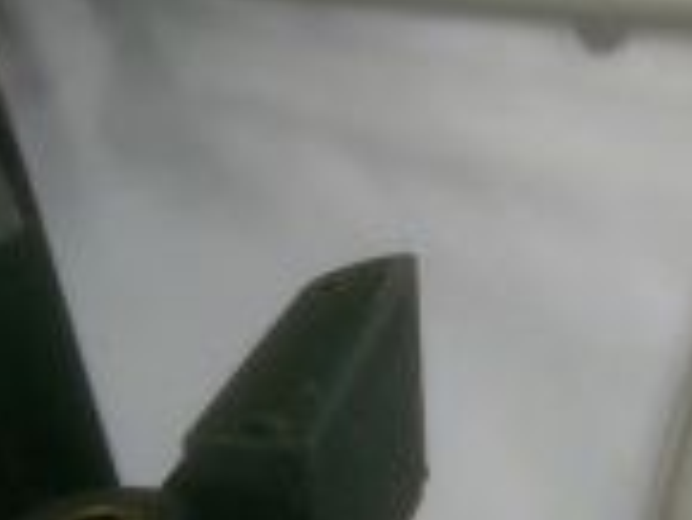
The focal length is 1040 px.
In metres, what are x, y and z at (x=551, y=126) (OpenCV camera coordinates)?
(0.052, -0.034, 0.258)

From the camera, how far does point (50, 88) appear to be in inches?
13.11

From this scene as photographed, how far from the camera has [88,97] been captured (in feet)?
1.069

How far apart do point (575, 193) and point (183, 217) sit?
105 mm

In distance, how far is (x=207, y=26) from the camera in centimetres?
32.2

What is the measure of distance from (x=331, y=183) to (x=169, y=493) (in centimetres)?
20.5

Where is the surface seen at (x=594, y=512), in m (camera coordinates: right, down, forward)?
(0.050, 0.052, 0.206)

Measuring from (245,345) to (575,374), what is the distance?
82mm

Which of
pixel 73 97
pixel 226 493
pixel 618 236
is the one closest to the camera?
pixel 226 493

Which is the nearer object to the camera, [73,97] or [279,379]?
[279,379]

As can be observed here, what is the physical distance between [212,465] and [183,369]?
0.194 metres

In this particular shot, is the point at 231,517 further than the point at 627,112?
No

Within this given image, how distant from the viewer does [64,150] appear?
31.8 cm

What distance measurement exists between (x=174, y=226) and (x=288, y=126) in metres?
0.040

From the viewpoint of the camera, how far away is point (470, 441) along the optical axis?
0.739 feet

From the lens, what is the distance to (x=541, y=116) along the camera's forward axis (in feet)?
0.856

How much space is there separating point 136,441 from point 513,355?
0.091 m

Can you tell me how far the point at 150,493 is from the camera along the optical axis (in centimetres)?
7.3

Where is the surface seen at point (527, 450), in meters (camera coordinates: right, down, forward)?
(0.039, 0.041, 0.219)

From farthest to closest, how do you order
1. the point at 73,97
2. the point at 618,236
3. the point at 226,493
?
1. the point at 73,97
2. the point at 618,236
3. the point at 226,493

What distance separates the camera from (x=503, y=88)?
27.0 cm

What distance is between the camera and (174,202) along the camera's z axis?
293 mm
